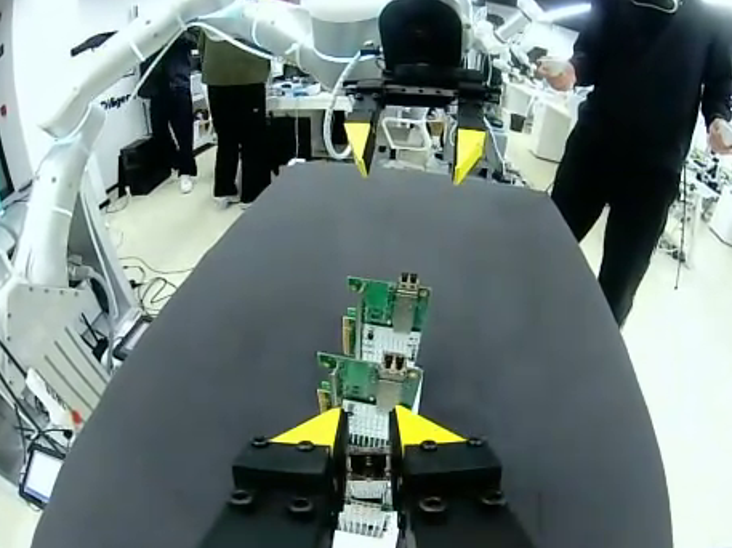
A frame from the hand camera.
Question: i need the depth for the boards @ column 386, row 305
(in centimeters) Leave out the unit.
Answer: 26.4

Question: Please report the distance between the lens and point column 454, row 491. (in centimeters) Leave out the unit.
Answer: 6.8

Question: In this photo, does point column 530, row 58 lie less than 80 cm from the point the shot was taken from? Yes or no?
Answer: No

Question: What distance separates point column 659, row 279 from the camera? (in centimeters) Leave out the unit.
Answer: 173.4

Question: Camera-to-point column 454, row 202 range? (in centimeters) Leave out the unit.
Answer: 69.0

